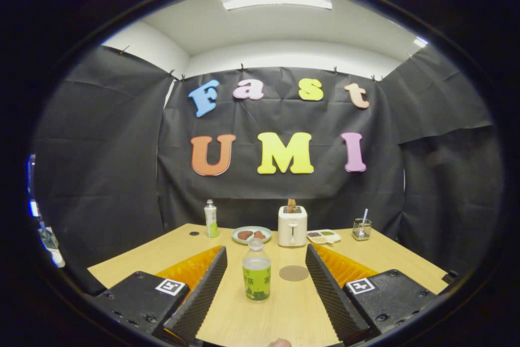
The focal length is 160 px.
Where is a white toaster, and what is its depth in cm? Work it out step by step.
Position in the image: (293, 221)
Edges: (278, 226), (307, 226)
Size in the image = 307 - 278 = 29 px
Physical size ≈ 11.8 cm
Distance from the camera = focal length × physical size / size in the image = 160 × 11.8 / 29 = 65.1 cm
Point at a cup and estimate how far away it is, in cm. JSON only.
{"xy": [361, 227], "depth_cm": 63.4}
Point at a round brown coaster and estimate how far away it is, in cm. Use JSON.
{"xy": [293, 273], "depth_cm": 41.8}
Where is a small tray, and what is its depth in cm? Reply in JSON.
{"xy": [324, 236], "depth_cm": 69.5}
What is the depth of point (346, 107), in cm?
96.7
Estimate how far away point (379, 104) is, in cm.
94.1
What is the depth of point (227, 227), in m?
0.955
